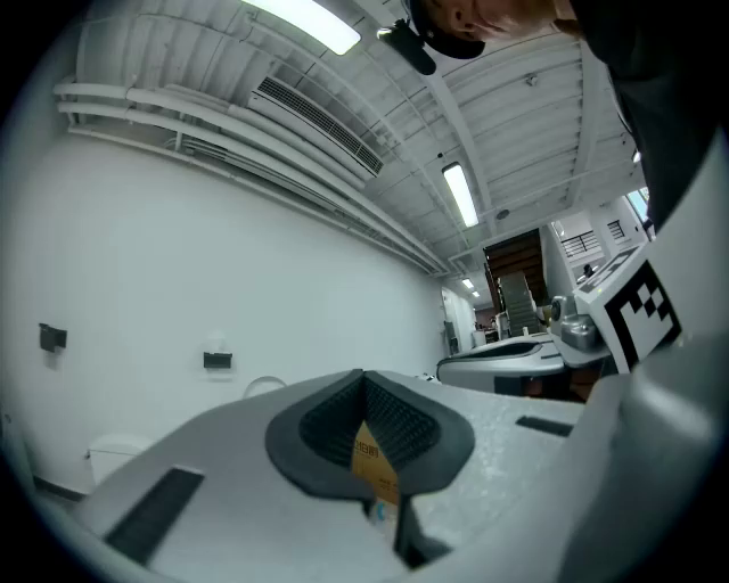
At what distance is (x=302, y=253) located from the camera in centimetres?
152.5

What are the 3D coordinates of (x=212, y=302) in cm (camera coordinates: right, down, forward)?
(-95.8, 7.6, 89.3)

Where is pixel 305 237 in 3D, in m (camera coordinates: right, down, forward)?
(-0.553, -0.522, 1.599)

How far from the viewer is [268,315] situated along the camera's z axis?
3.780ft

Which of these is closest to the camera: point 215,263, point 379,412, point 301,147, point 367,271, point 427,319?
point 379,412

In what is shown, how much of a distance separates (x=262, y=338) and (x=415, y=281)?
2.73 m

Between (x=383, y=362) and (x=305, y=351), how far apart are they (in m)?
0.98

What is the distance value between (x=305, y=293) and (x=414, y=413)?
57.80 inches

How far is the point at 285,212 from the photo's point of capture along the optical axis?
1492mm

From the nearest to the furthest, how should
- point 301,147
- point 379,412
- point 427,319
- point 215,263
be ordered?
1. point 379,412
2. point 215,263
3. point 301,147
4. point 427,319

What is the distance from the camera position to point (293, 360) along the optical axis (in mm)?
1185

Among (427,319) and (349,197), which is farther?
(427,319)

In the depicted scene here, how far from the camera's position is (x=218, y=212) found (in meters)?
1.02

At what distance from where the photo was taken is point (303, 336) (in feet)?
4.29

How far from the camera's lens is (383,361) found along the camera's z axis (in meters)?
1.89

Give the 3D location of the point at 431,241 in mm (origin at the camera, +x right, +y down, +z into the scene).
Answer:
(1258, -888, 2947)

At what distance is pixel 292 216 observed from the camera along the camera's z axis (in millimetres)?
1541

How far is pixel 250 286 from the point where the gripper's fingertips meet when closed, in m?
1.29

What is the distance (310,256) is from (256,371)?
1075 mm

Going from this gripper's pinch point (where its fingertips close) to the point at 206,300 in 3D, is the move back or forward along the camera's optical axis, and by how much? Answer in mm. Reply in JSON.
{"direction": "forward", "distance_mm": 759}

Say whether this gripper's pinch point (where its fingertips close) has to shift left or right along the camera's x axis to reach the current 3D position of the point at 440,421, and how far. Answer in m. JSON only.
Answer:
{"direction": "right", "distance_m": 0.022}

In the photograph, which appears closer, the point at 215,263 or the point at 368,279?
the point at 215,263

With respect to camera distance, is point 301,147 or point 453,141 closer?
point 301,147

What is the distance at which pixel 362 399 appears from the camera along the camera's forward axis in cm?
9.9

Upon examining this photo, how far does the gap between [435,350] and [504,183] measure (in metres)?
2.90

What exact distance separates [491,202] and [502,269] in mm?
1590

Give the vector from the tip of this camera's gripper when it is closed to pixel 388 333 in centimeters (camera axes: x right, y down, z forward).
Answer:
(32.9, 48.5, 200.2)
